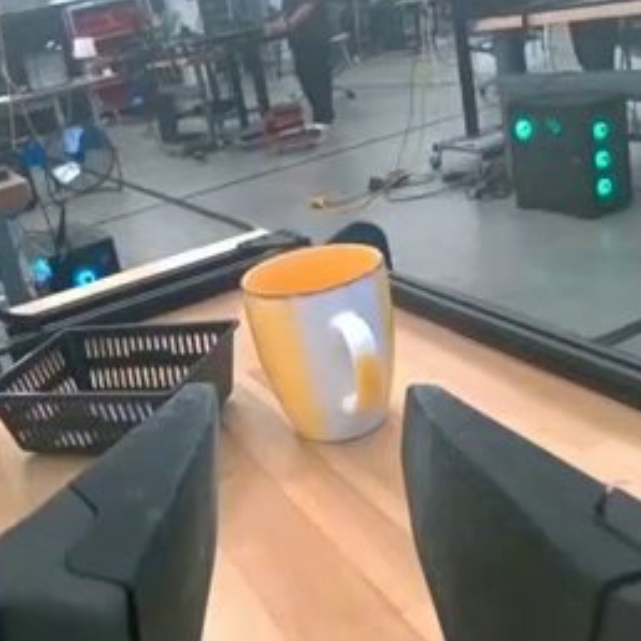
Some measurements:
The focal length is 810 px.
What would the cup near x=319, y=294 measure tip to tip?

12.3 centimeters.

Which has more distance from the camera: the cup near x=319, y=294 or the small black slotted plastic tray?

The small black slotted plastic tray.

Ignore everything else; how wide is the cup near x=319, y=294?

7.9 centimeters.

